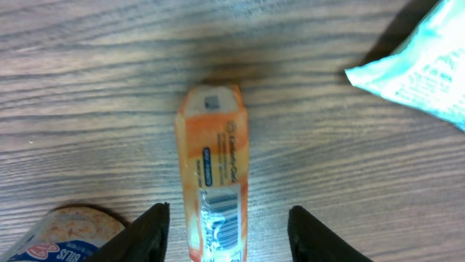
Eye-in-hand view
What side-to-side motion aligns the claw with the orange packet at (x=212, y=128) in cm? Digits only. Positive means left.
0.6
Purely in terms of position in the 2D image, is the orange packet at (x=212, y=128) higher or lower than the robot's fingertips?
higher
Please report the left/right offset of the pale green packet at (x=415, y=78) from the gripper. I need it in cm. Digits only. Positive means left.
-8.1
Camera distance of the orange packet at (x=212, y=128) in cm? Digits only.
7.8
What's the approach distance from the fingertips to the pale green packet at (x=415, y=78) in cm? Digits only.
3.0
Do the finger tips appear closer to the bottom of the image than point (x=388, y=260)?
no
